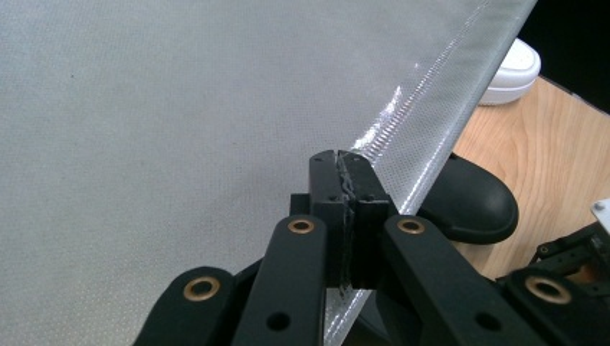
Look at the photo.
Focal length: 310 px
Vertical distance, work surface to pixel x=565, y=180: 0.0 inches
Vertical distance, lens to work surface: 11.6 inches
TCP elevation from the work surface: 7.8 inches
